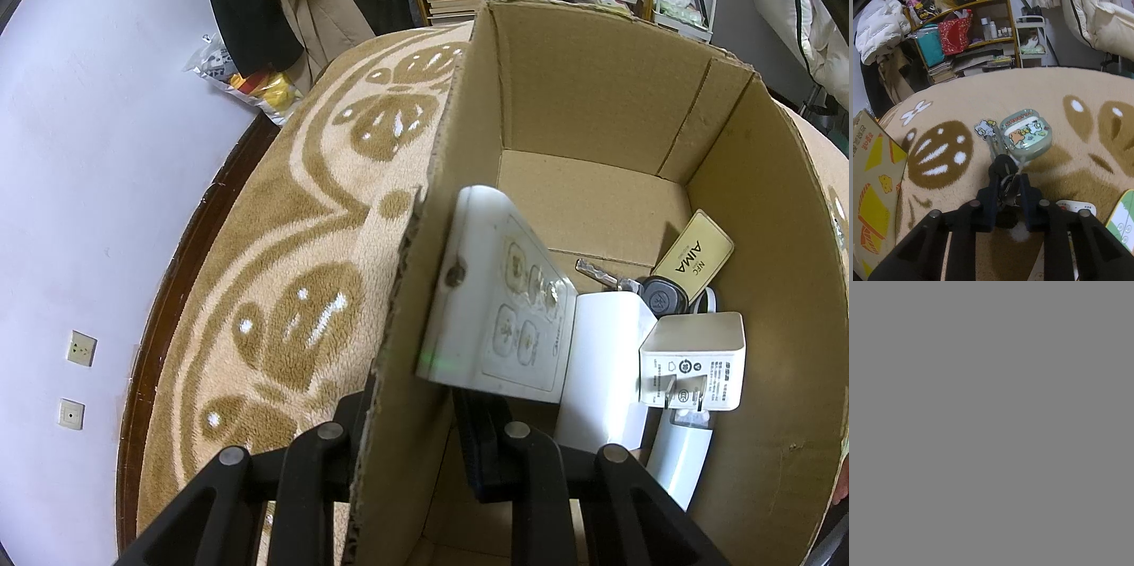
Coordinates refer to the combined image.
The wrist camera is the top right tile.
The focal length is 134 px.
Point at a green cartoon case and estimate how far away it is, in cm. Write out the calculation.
Pixel: (1026, 136)
Edge pixels: (1007, 147), (1045, 120)
Size in pixels = √((1045 − 1007)² + (147 − 120)²) = 47 px
True size ≈ 5.4 cm
Distance from the camera = focal length × true size ÷ size in pixels = 134 × 5.4 ÷ 47 = 15.4 cm
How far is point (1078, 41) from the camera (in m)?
0.825
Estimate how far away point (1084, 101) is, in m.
0.196
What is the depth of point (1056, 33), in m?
0.805
